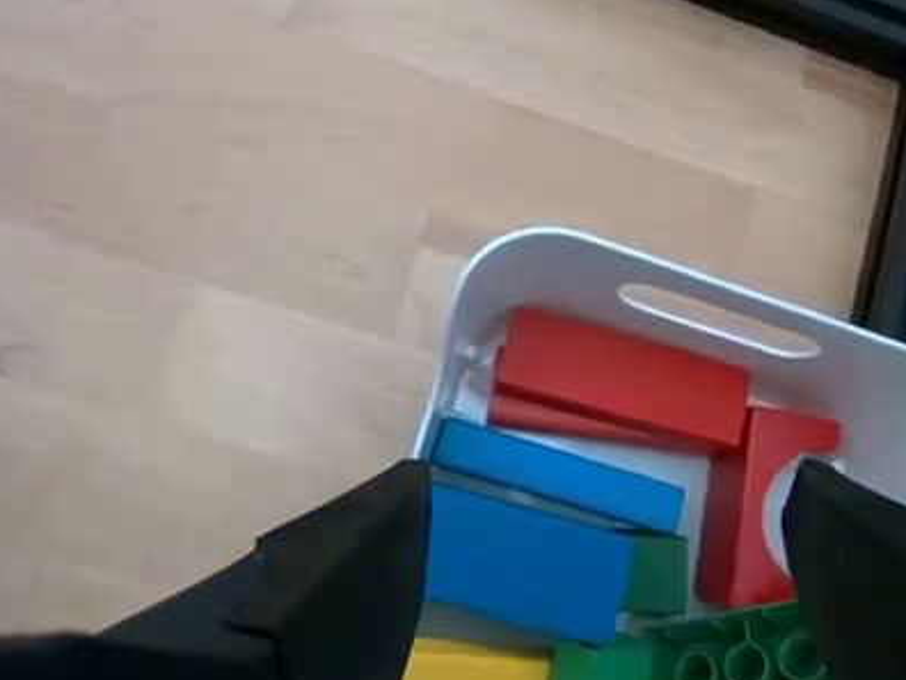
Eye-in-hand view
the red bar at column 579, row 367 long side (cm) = 7.6
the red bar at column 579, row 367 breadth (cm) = 2.7
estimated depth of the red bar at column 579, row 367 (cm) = 22.2
